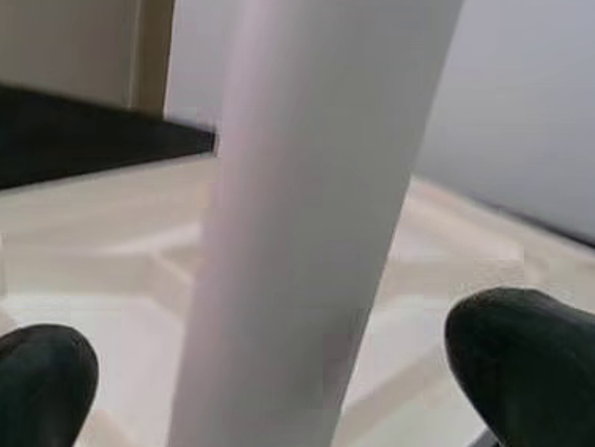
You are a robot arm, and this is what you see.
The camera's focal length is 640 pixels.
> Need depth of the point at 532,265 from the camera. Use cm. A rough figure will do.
48 cm
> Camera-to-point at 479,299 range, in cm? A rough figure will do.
10 cm
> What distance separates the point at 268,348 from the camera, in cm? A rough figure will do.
10 cm
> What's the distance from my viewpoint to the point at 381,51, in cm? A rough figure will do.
9 cm
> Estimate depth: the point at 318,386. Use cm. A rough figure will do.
10 cm
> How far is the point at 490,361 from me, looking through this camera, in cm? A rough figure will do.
9 cm
